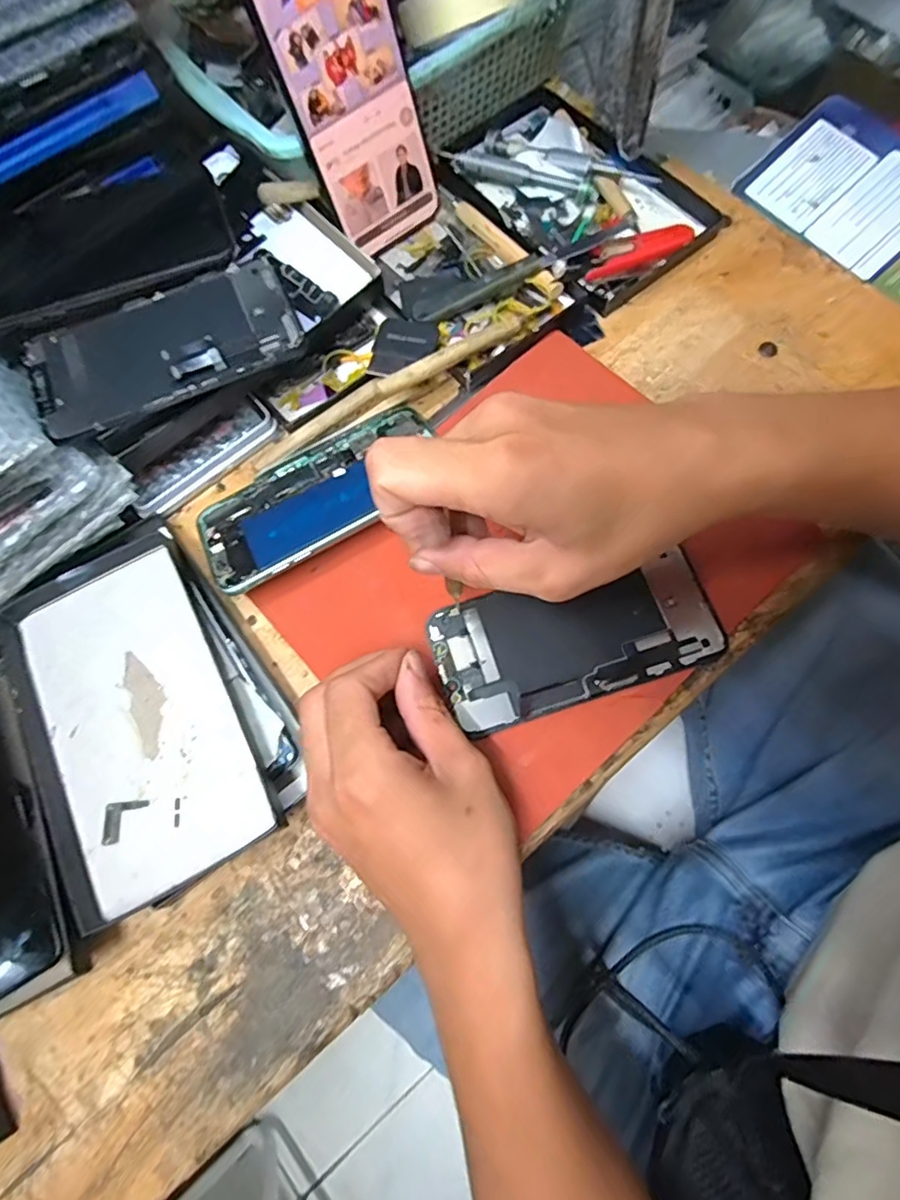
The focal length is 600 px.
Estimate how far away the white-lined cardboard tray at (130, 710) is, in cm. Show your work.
Edges: (81, 583), (196, 879)
Real size ≈ 16.2 cm
Size in pixels = √((196 − 81)² + (879 − 583)²) = 318 px
Distance from the camera = focal length × real size / size in pixels = 600 × 16.2 / 318 = 30.6 cm
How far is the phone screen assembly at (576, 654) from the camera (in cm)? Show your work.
Edges: (439, 680), (704, 593)
Real size ≈ 14.7 cm
Size in pixels = √((704 − 439)² + (680 − 593)²) = 279 px
Distance from the camera = focal length × real size / size in pixels = 600 × 14.7 / 279 = 31.6 cm
